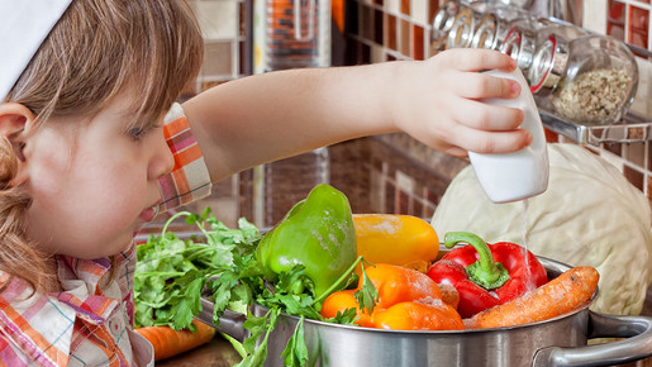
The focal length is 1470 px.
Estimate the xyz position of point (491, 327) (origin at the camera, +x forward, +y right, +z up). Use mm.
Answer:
(931, 104, -90)

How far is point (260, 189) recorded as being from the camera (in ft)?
6.51

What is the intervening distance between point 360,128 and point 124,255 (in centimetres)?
21

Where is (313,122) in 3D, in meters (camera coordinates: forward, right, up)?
(1.13, -0.01, 0.05)

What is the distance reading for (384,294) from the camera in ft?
3.15

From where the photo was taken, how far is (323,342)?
92 cm

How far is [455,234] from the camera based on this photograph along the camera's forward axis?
1158 mm

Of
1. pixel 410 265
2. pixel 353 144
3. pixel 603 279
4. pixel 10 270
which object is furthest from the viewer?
pixel 353 144

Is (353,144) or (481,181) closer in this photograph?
(481,181)

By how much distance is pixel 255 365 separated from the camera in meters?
0.94

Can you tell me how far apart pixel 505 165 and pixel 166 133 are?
0.28 meters

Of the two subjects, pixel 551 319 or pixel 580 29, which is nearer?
pixel 551 319

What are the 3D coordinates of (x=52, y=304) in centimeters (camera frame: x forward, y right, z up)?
(89, -17, -7)

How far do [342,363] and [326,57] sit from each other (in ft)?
4.55

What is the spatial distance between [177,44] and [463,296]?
10.7 inches

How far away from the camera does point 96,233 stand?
0.89 m

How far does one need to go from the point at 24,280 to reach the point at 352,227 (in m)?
0.26

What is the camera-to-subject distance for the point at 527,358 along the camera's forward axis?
0.92 m

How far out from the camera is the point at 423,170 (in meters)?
2.05

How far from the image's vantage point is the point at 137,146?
2.92 ft

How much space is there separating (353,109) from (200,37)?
0.20 meters

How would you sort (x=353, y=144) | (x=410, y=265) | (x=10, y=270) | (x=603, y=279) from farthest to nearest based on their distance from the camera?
(x=353, y=144) → (x=603, y=279) → (x=410, y=265) → (x=10, y=270)

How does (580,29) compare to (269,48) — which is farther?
(269,48)
